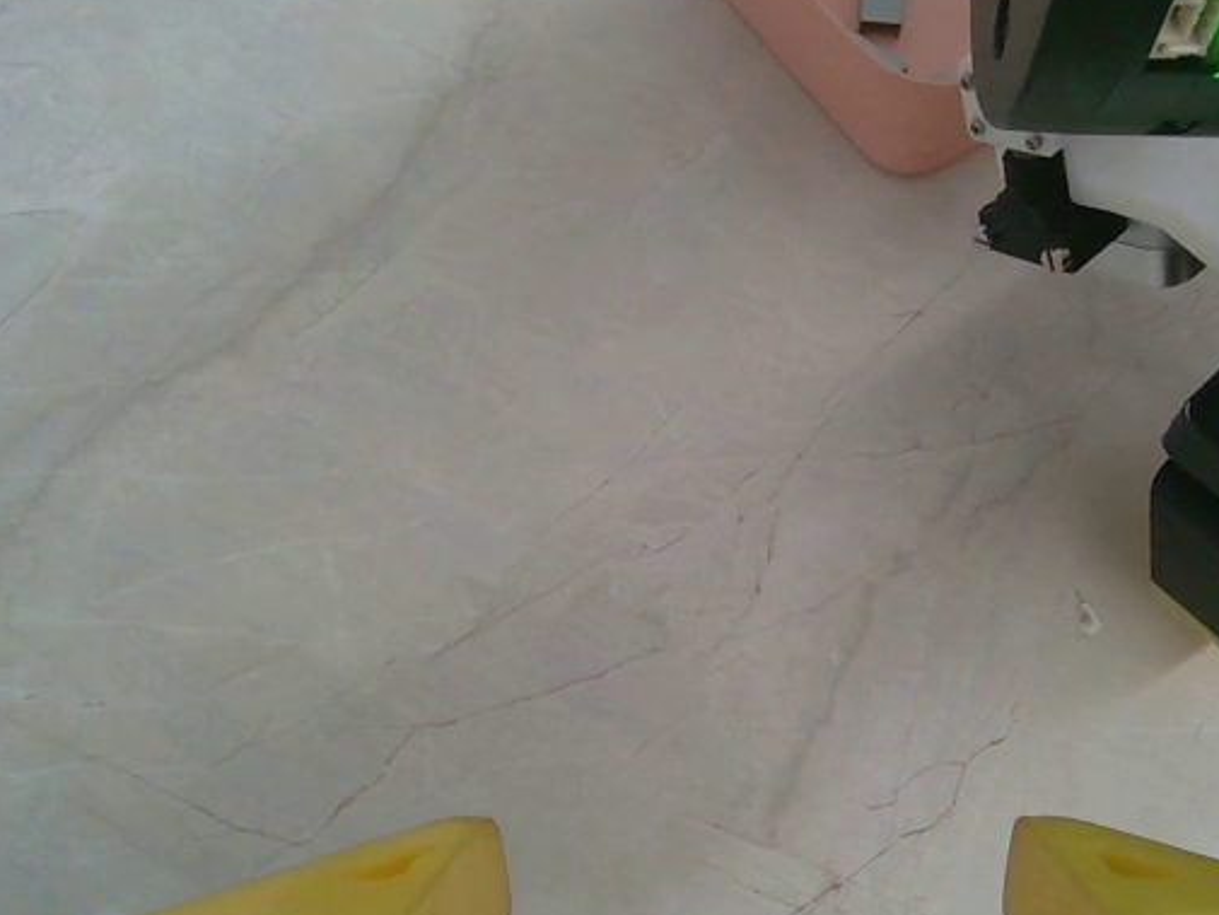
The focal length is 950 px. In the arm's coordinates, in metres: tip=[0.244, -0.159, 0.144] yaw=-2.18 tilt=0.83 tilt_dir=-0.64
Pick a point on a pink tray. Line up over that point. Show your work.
Pink tray: pixel (824, 88)
Spot straight below the gripper: (737, 875)
Gap right in the image ≈ 0.025 m
Gap up in the image ≈ 0.207 m
Image right, in the arm's axes = (cos(yaw), sin(yaw)) = (cos(-2.18), sin(-2.18)) = (-0.572, -0.820)
Image up, in the arm's axes = (-sin(yaw), cos(yaw)) = (0.820, -0.572)
Move = gap right × image right + gap up × image up = 0.025 × (-0.572, -0.820) + 0.207 × (0.820, -0.572) = (0.155, -0.139) m
Goal = tip + move = (0.244, -0.159) + (0.155, -0.139) = (0.399, -0.298) m
Distance to move = √(0.155² + (-0.139)²) = 0.208 m
Lined up before the move (within 0.02 m)? 0.208 ≥ 0.02, so no
